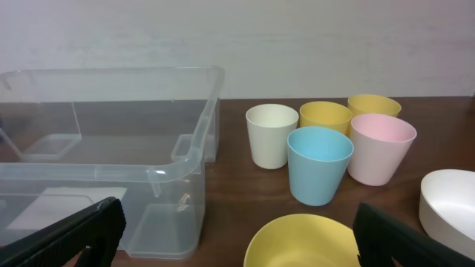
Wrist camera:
Seen through the front of a slide of this image, which side holds the cup, right or left?
Right.
If the gripper visits the cup and then comes home, is the outward part of the trip rightward as seen from the wrist camera?
Yes.
